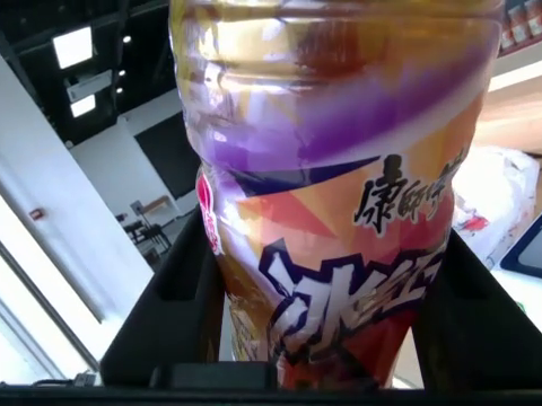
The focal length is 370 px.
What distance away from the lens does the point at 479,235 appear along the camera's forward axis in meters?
0.451

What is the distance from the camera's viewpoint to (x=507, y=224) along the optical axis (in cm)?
44.2

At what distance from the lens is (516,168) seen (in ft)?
1.648

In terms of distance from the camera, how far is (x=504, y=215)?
0.456 m

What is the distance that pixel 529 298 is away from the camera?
0.313 meters

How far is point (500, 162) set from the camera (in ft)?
1.769

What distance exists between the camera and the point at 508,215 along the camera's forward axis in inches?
17.78
